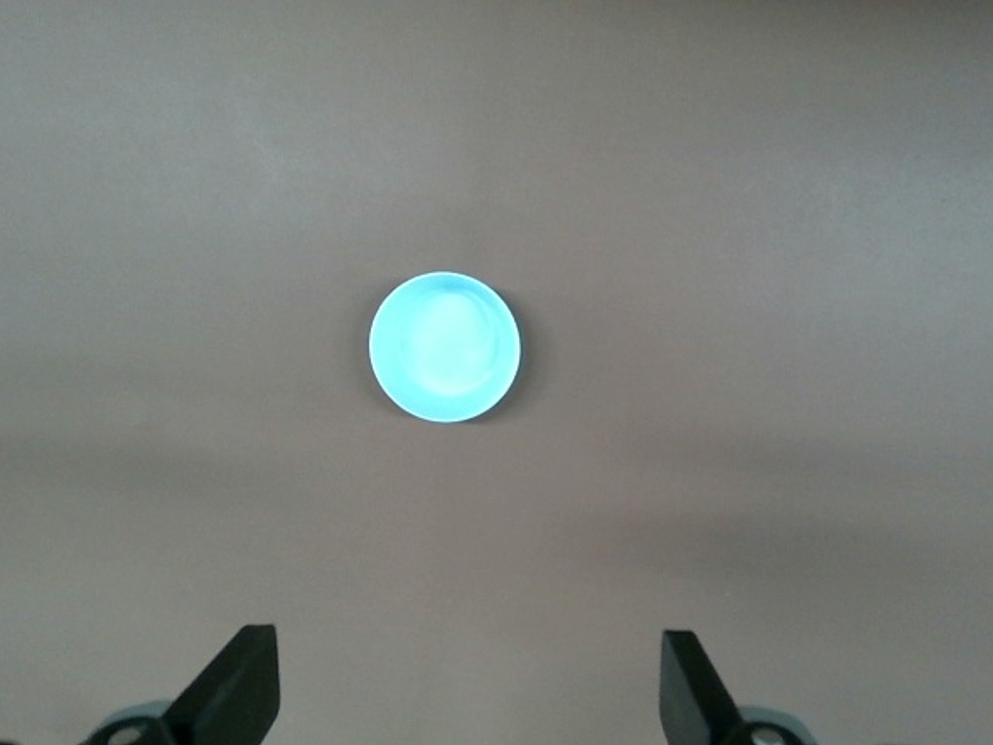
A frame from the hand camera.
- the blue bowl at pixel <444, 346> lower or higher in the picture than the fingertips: Higher.
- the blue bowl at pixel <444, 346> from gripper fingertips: 16in.
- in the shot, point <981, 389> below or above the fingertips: Above.
